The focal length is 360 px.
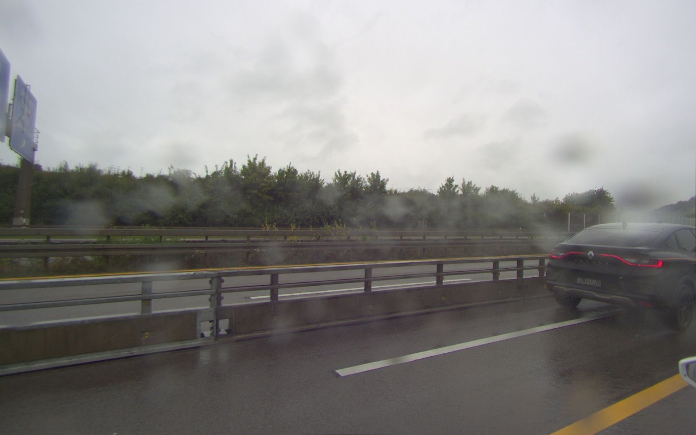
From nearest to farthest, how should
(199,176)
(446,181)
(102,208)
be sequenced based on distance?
(102,208) < (199,176) < (446,181)

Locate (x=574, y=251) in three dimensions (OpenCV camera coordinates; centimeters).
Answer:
(329, 44, 525)

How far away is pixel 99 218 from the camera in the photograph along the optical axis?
101ft

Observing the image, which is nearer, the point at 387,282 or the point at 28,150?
the point at 387,282

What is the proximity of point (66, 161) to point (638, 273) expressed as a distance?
39188 mm

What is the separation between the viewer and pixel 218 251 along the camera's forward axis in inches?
472

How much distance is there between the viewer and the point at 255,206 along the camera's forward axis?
37749mm

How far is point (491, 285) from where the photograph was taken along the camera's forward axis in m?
6.87

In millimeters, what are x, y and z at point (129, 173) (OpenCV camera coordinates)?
(-23716, -4795, 38274)

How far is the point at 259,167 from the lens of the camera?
126 ft

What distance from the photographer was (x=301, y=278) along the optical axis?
856 cm

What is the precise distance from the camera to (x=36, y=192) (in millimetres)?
28784

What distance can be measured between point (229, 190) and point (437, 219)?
2798 centimetres

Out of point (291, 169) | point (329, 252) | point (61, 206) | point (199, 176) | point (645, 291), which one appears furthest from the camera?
point (291, 169)

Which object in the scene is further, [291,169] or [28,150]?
[291,169]

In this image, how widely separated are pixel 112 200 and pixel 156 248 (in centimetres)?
2519

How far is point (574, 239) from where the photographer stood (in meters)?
5.30

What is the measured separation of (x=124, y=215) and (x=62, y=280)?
2736 cm

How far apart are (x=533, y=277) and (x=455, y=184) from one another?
50392 mm

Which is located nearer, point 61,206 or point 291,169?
point 61,206

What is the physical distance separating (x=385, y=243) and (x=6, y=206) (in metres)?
30.6

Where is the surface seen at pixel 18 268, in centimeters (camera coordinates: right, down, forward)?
(-849, 119, 913)

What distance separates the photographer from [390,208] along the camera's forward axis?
45876 mm
